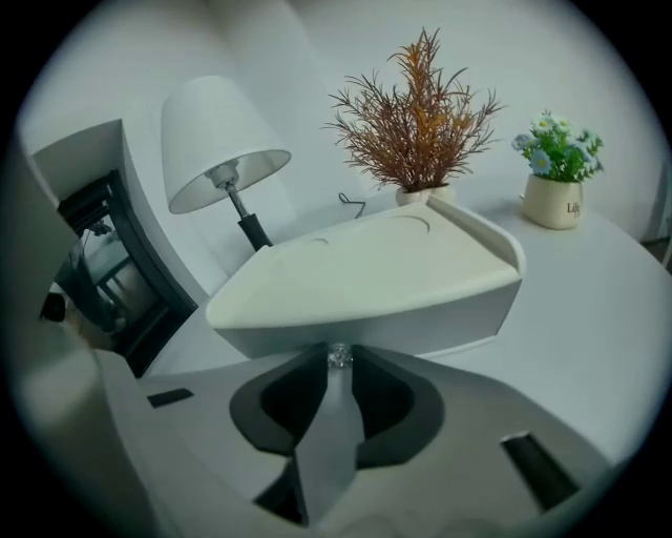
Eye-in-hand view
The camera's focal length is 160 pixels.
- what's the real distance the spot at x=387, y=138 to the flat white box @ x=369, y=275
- 7.6 in
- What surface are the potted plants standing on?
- A white tabletop
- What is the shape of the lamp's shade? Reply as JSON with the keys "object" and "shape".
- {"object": "lamp shade", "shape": "tapered cylinder"}
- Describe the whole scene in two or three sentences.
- A wide, round-edged view shows a pale object with a flat top on a white table, with a gripper in the foreground. Behind it are a lamp, a pot of reddish-brown branching foliage and a smaller pot of light blue flowers. On the left, a dark-framed opening or mirror shows part of a room.
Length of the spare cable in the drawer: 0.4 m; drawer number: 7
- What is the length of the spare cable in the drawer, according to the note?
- The spare cable in the drawer is 0.4 m long.
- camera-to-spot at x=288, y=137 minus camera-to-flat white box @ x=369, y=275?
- 19.8 in
